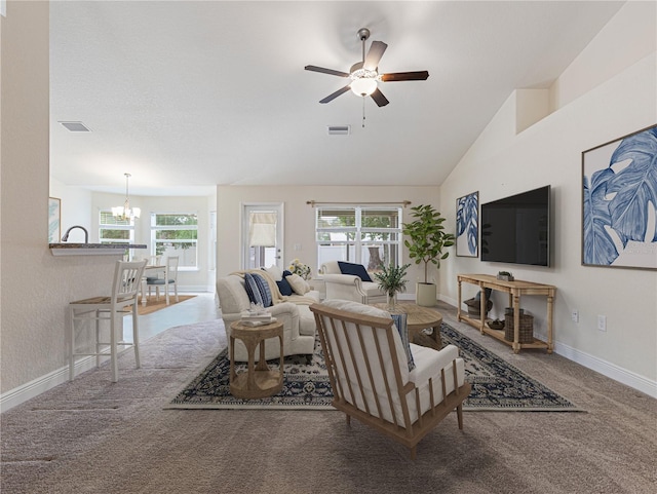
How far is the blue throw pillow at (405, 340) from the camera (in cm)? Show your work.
Opposite edges: (395, 313), (413, 369)
Real size ~ 29.4 cm
Size in pixels = sqrt((413 - 395)**2 + (369 - 313)**2) = 59 px
Focal length ~ 300 px
Depth = focal length * real size / size in pixels = 300 * 29.4 / 59 = 149.5 cm
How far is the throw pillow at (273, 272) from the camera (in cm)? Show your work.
Opposite edges: (264, 266), (280, 280)
Real size ~ 28.6 cm
Size in pixels = sqrt((280 - 264)**2 + (280 - 266)**2) = 21 px
Depth = focal length * real size / size in pixels = 300 * 28.6 / 21 = 408.6 cm
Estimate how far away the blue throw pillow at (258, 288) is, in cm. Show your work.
Opposite edges: (251, 273), (264, 307)
Real size ~ 39.0 cm
Size in pixels = sqrt((264 - 251)**2 + (307 - 273)**2) = 36 px
Depth = focal length * real size / size in pixels = 300 * 39.0 / 36 = 325.0 cm
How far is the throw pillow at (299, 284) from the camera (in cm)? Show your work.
Opposite edges: (292, 274), (304, 294)
Real size ~ 33.0 cm
Size in pixels = sqrt((304 - 292)**2 + (294 - 274)**2) = 23 px
Depth = focal length * real size / size in pixels = 300 * 33.0 / 23 = 430.4 cm
